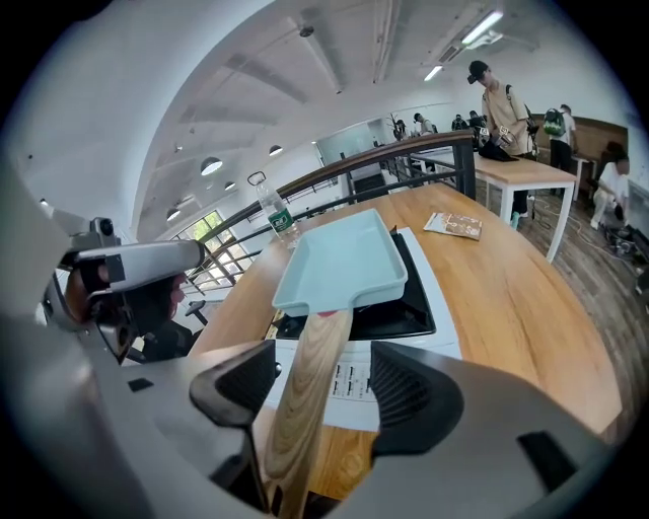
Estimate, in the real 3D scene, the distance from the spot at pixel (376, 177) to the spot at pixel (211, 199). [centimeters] 619 centimeters
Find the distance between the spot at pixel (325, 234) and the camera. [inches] 9 inches
